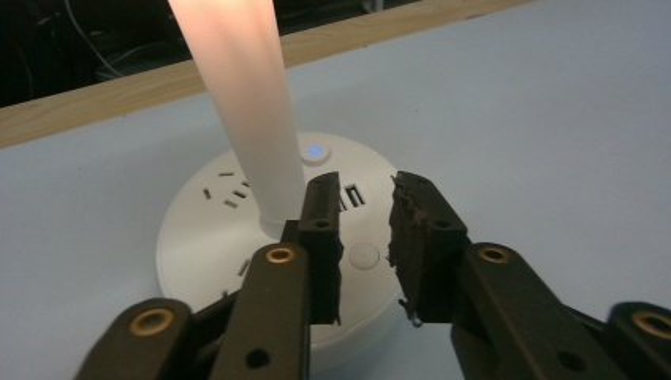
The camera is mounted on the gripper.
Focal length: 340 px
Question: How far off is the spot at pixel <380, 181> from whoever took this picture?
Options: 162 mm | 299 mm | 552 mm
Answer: 162 mm

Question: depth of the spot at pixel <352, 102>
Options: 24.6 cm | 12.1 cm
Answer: 24.6 cm

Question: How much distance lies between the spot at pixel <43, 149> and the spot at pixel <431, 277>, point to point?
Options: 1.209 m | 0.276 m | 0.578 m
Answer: 0.276 m

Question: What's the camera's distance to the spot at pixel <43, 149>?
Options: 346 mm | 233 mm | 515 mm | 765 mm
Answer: 233 mm

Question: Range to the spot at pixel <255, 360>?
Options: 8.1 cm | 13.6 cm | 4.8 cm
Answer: 4.8 cm

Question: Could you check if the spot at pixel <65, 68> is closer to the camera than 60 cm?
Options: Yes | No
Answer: No

